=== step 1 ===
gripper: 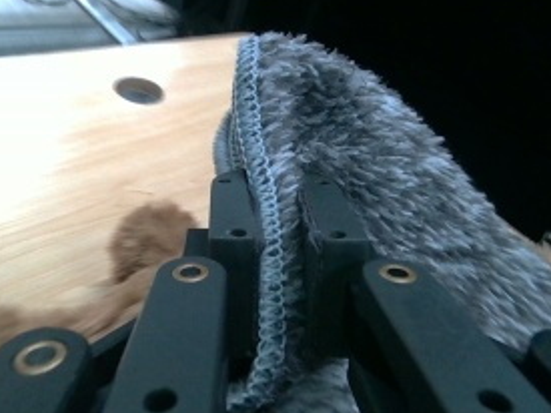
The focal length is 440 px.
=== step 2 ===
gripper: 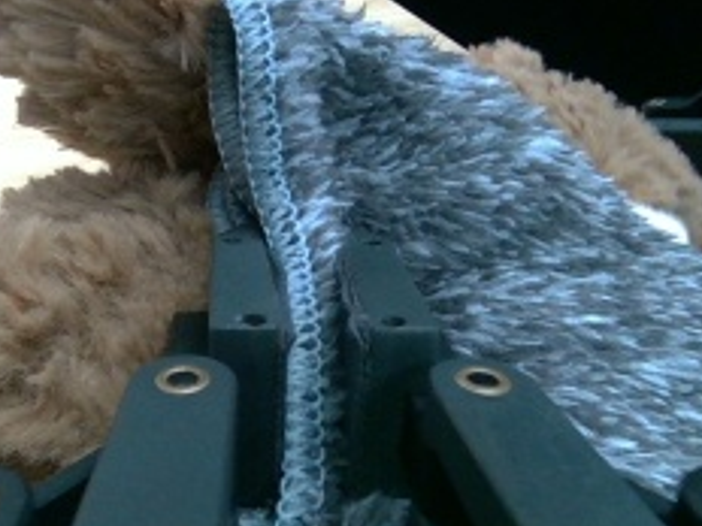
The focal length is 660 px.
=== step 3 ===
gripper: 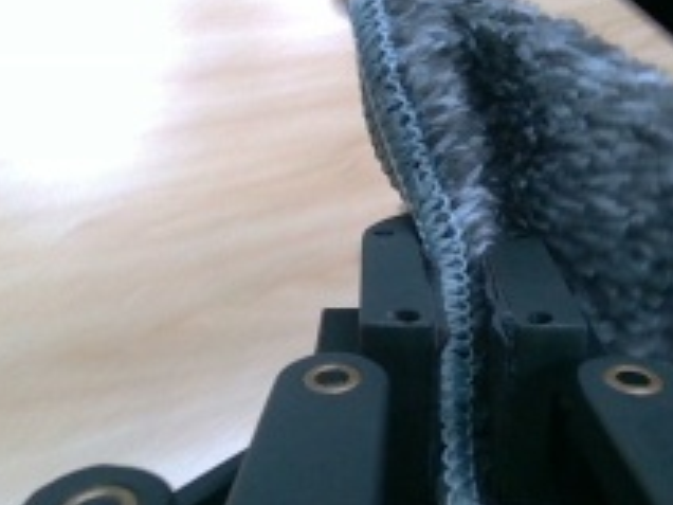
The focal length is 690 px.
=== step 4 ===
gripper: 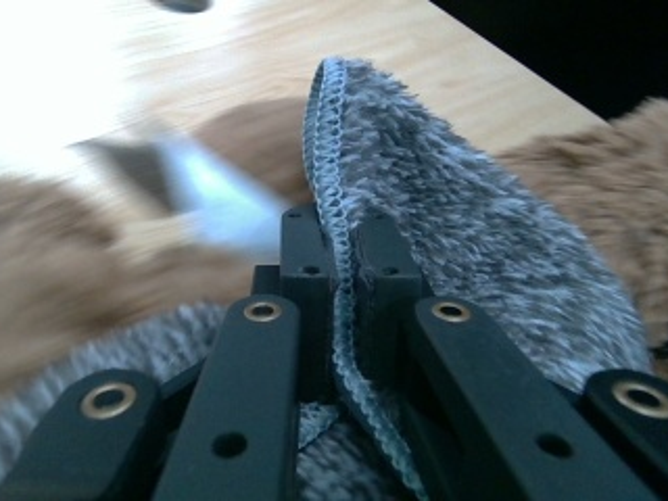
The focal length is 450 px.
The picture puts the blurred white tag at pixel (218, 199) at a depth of 247 millimeters.
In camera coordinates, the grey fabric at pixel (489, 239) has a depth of 124 millimeters.
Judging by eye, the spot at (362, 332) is 90 millimeters from the camera.
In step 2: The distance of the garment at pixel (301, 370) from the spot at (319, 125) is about 44 millimeters.
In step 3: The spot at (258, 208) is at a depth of 305 millimeters.
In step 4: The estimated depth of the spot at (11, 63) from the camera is 265 millimeters.
